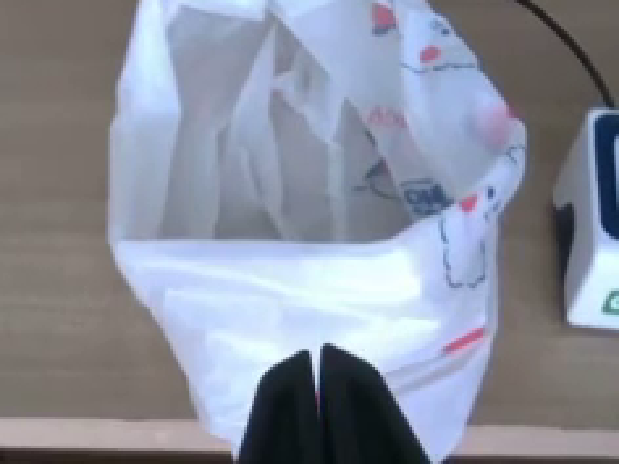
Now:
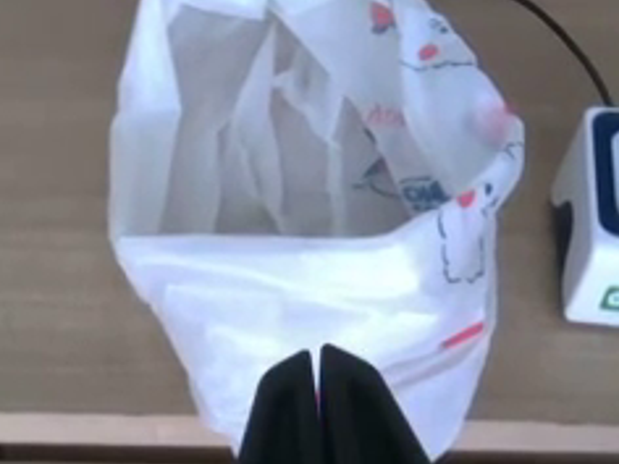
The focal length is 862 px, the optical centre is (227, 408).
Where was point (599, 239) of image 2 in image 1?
[601, 243]
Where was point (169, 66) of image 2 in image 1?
[168, 68]
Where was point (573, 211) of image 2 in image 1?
[575, 214]
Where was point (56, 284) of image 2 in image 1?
[55, 288]
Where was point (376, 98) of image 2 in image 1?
[377, 100]
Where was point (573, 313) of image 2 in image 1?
[575, 317]
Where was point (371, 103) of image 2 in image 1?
[371, 105]
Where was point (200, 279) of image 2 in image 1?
[200, 283]
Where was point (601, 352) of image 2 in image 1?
[604, 356]
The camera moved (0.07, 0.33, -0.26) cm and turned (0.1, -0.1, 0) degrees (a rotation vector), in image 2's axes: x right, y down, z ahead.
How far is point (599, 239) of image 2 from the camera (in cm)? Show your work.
In image 1: (601, 243)
Lens distortion: small
Without the rotation = (601, 243) rotated by (-0.1, 0.1, 0) degrees = (603, 244)
Parallax in y = 244 - 239 = 5 px, too small to triangulate
Depth ≈ 44.9 cm
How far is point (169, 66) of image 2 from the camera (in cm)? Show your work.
In image 1: (168, 68)
Lens distortion: small
Without the rotation = (168, 68) rotated by (-0.1, 0.1, 0) degrees = (170, 70)
Parallax in y = 70 - 66 = 4 px, too small to triangulate
Depth ≈ 56.7 cm
